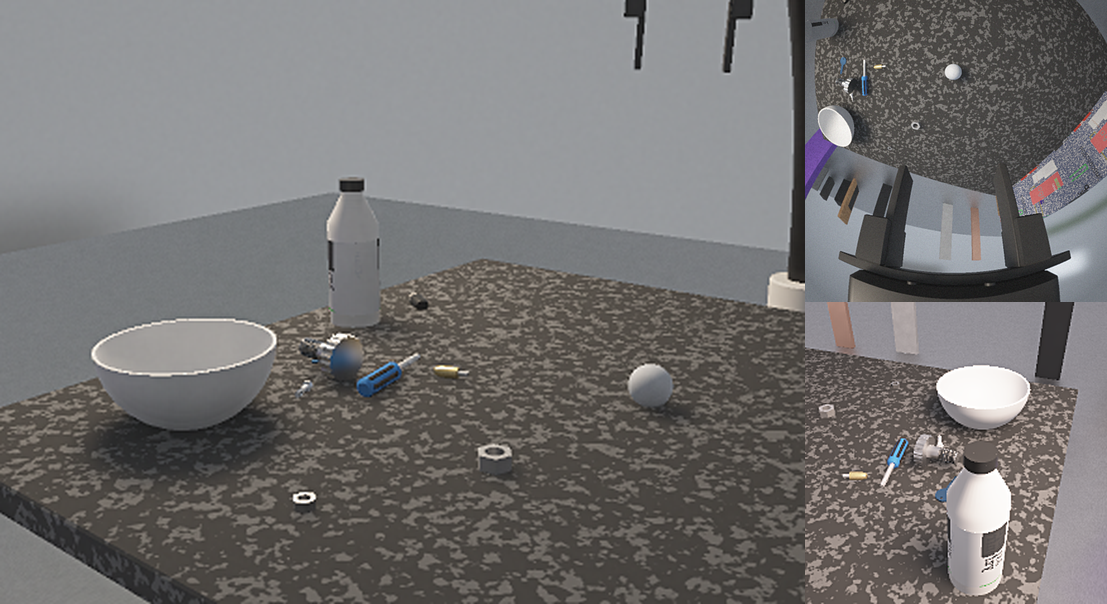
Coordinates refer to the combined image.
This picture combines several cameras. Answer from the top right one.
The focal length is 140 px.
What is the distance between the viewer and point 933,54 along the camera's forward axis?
11.27 inches

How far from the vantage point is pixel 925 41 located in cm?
26.1

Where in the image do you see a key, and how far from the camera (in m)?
(843,63), 0.267 m

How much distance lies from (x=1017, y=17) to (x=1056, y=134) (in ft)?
1.36

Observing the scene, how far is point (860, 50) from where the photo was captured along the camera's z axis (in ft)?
0.84

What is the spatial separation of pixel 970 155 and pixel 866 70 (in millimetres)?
447

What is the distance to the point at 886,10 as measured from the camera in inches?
7.50

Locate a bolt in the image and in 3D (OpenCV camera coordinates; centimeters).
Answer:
[847,84], at (-29.6, -18.1, 28.0)

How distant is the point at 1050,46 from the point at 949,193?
2.37m

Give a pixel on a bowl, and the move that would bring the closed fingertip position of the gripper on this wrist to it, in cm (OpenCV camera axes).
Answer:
(836, 125), offset (-45.6, -11.4, 30.3)

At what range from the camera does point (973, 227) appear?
2.42 meters

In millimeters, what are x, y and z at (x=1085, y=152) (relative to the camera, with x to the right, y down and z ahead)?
(448, 5, 350)

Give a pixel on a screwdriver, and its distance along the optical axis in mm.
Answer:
[865, 81], 306 mm

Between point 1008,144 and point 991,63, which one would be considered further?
point 1008,144

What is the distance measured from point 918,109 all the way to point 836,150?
7.252 ft

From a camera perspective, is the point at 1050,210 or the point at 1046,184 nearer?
the point at 1050,210

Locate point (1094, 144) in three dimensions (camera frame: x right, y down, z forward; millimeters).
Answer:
(468, -22, 318)

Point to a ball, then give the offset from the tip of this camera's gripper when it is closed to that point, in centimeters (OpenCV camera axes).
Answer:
(953,72), offset (-0.4, -19.2, 18.0)

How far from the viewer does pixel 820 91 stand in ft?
1.04

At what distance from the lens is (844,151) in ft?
5.60

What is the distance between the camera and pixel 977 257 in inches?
79.55

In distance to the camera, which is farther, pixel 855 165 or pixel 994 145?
pixel 855 165

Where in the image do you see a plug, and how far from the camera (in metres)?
(879, 67), 0.288 metres
